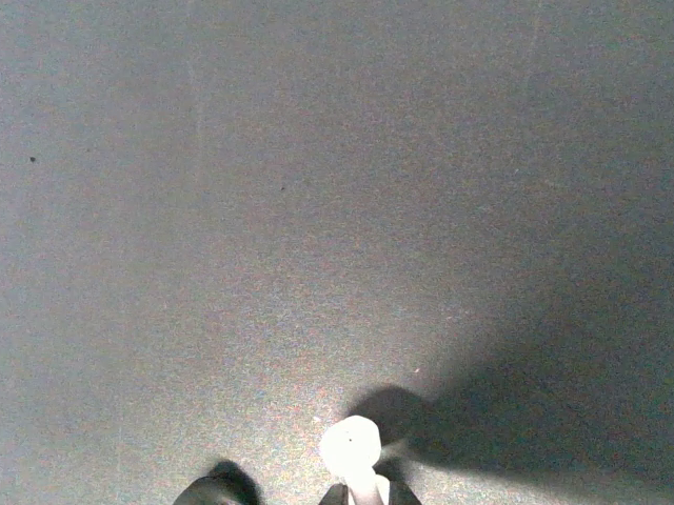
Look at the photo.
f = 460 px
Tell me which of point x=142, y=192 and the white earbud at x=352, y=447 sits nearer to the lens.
It's the white earbud at x=352, y=447.

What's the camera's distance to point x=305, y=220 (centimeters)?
The camera is 13 cm from point x=305, y=220.

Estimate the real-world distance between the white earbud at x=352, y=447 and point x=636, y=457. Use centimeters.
Around 7 cm.

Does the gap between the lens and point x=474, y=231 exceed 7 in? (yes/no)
no

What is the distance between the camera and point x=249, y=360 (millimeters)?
Approximately 143 mm.

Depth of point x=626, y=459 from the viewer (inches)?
It's about 4 in away.

